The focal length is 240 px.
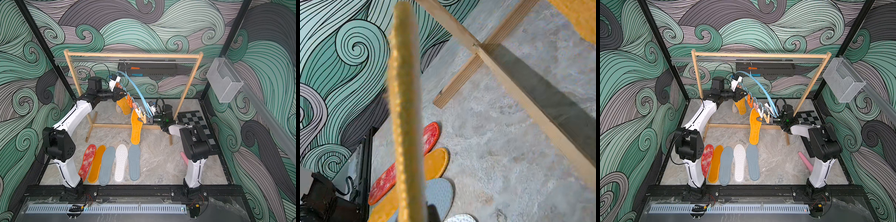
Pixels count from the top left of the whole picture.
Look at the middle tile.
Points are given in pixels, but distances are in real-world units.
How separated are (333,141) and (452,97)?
0.528 metres

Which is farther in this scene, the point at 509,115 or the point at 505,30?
the point at 505,30

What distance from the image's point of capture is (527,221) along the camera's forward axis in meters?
0.266

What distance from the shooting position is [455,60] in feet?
1.878

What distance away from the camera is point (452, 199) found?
0.361m

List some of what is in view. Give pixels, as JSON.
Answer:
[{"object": "orange insole", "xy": [407, 127]}]

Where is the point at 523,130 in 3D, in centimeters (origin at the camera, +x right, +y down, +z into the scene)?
(9.5, 2.2, 32.6)

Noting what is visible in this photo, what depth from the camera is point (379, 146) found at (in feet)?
2.232

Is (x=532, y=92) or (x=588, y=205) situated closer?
(x=588, y=205)

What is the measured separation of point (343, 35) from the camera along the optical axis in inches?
25.04

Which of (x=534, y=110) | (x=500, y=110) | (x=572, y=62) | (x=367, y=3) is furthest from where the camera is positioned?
(x=367, y=3)

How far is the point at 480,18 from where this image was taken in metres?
0.578

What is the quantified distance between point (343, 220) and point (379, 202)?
0.279 feet

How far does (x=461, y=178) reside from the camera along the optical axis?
1.212 ft

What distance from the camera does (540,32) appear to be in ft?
1.289

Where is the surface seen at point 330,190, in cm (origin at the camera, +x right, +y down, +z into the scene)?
(-25.7, 16.1, 49.6)

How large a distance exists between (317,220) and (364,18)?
0.483 metres

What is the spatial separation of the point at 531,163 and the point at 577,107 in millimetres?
76
